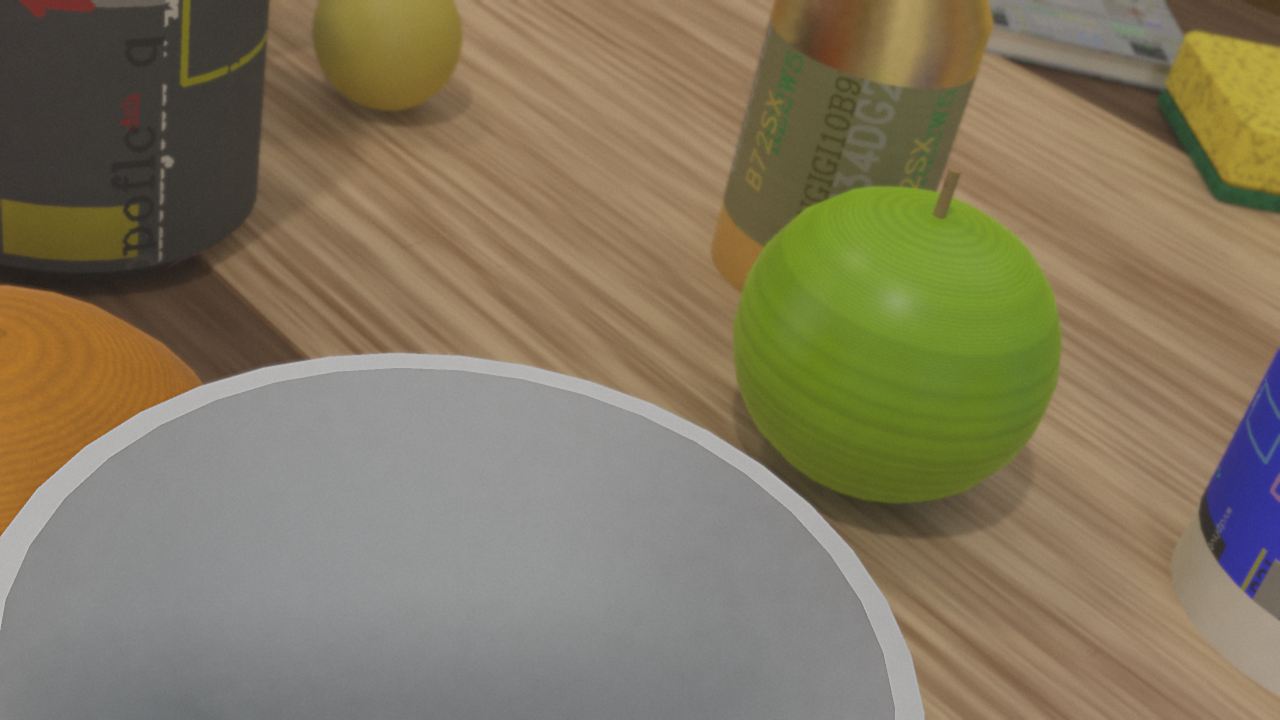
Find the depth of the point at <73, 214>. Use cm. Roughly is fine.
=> 32 centimeters
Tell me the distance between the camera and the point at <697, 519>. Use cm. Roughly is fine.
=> 19 centimeters
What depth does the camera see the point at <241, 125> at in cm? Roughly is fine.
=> 34 centimeters
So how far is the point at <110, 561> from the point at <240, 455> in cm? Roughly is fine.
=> 2 centimeters
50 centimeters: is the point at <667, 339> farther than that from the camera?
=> Nope
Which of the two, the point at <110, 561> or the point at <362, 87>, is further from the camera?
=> The point at <362, 87>
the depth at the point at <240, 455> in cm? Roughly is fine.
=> 18 centimeters
